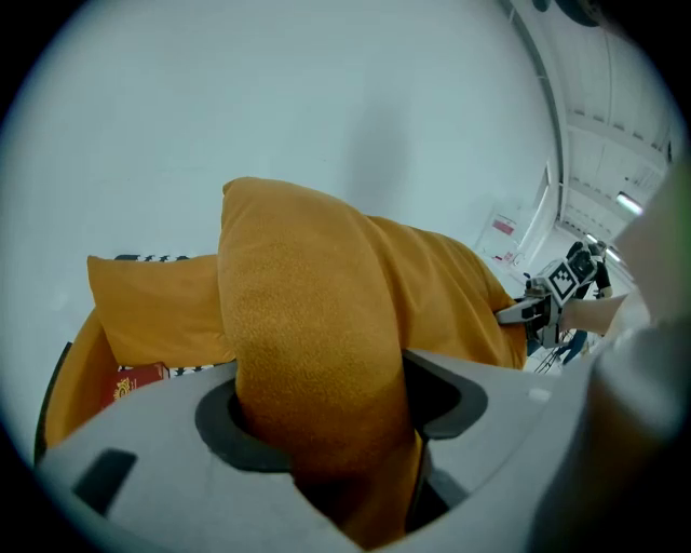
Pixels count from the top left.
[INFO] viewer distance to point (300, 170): 465 mm
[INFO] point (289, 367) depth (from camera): 55 mm
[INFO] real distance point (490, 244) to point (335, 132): 1252 mm
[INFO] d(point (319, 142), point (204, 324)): 673 mm
